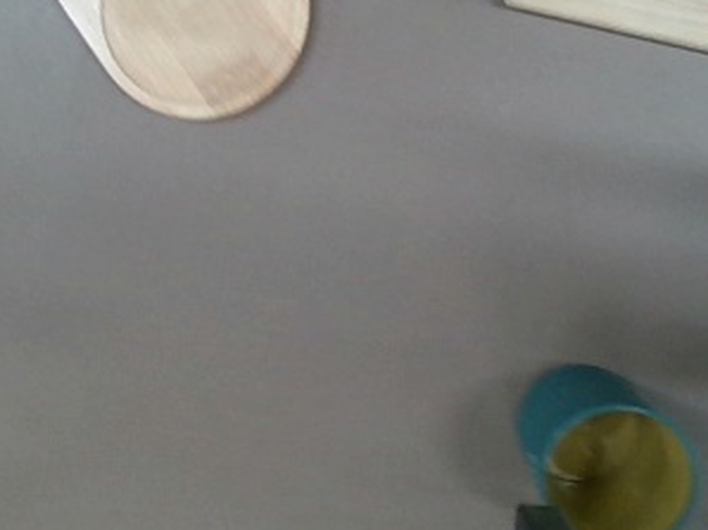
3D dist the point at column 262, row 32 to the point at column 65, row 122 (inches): 5.5
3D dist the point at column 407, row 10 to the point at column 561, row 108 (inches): 4.4
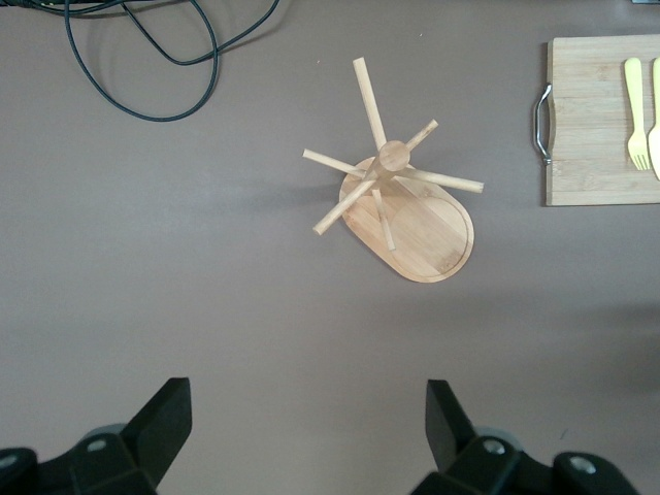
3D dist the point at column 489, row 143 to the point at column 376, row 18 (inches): 9.8
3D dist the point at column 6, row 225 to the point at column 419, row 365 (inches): 26.3
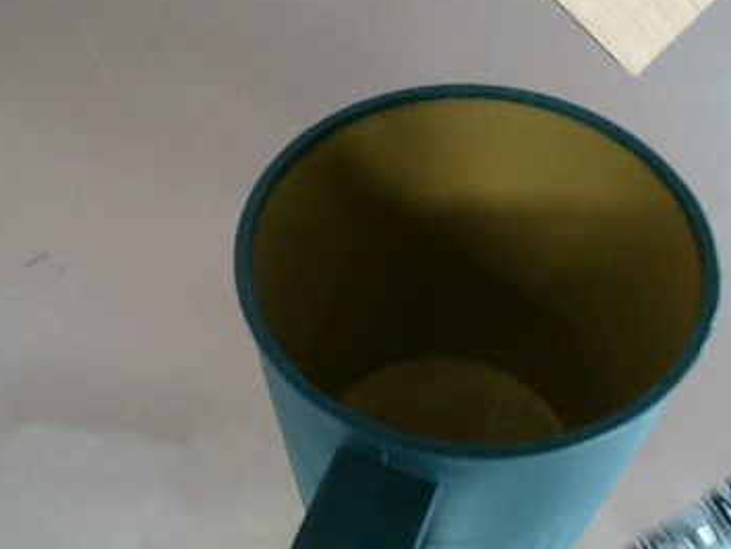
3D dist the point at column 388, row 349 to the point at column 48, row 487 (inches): 26.2
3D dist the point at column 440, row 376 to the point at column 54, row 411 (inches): 22.4
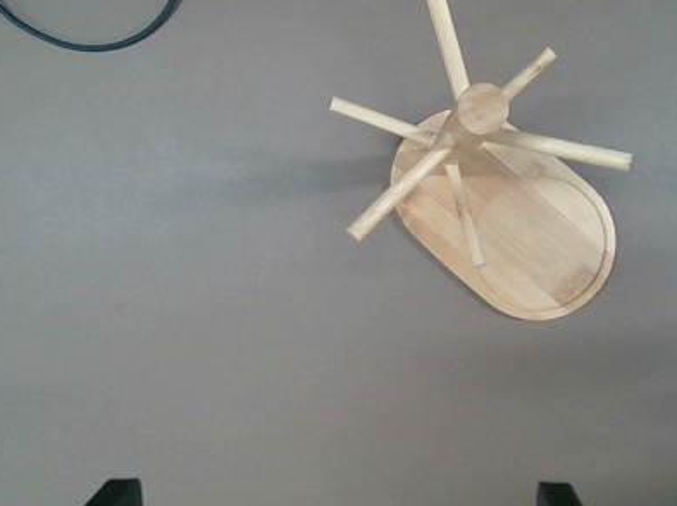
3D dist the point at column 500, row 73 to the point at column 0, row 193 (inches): 18.3
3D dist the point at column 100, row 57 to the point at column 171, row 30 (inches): 2.7
